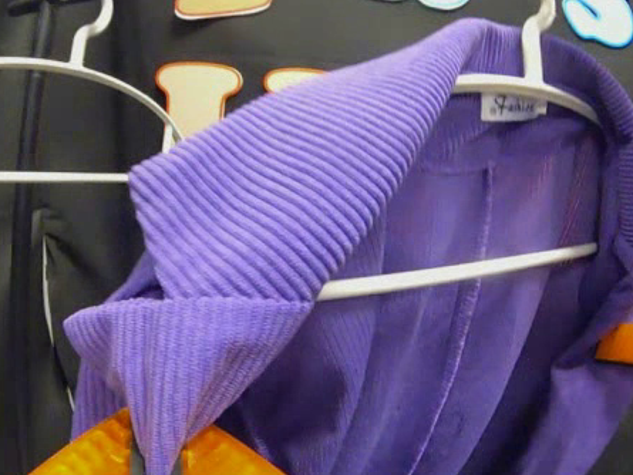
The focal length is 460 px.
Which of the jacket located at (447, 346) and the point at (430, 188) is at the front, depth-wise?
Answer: the point at (430, 188)
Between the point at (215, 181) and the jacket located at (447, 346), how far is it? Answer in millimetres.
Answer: 190 mm
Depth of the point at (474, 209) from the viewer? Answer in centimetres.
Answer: 22.6 cm
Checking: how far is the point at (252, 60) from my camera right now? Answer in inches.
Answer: 27.6 in
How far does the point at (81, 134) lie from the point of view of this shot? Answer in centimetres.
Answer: 76.0 cm
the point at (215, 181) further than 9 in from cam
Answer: no
